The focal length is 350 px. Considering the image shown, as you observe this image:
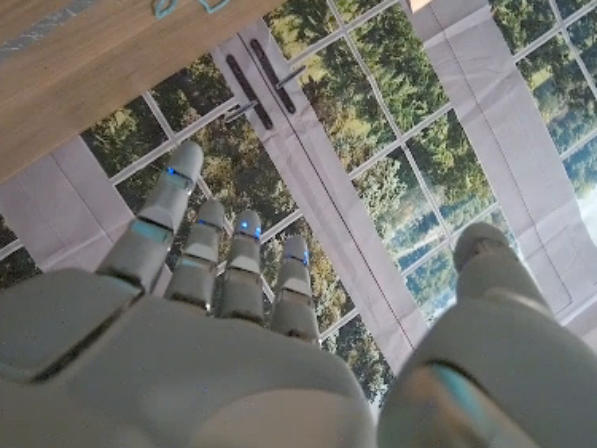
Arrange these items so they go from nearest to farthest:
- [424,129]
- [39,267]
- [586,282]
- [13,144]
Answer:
1. [13,144]
2. [39,267]
3. [424,129]
4. [586,282]

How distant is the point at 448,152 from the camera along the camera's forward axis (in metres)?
0.663

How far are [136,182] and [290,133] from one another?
261mm

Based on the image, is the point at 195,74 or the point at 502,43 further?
the point at 502,43

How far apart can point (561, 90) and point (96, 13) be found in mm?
788

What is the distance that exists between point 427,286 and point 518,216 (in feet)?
0.724

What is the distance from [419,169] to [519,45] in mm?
295

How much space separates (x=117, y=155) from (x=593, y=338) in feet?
3.195

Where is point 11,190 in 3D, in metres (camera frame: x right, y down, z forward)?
(-0.431, -0.046, 0.524)

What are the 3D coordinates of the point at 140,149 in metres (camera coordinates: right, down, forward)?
(-0.251, -0.109, 0.560)

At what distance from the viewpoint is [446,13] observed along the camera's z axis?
2.151ft

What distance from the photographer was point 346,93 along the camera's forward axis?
2.027 feet

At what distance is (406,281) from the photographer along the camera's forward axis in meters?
0.664

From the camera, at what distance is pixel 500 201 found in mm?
688

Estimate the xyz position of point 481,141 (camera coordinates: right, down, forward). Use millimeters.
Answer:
(342, -142, 674)

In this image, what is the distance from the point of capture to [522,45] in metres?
0.687

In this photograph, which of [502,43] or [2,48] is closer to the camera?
[2,48]

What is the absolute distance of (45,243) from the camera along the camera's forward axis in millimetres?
537

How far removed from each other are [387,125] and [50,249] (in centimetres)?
58.6

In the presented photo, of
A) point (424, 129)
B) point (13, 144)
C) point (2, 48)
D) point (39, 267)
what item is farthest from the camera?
point (424, 129)

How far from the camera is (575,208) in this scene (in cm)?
71.8

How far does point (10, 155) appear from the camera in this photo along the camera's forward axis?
1.493ft

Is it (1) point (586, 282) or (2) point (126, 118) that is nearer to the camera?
(2) point (126, 118)
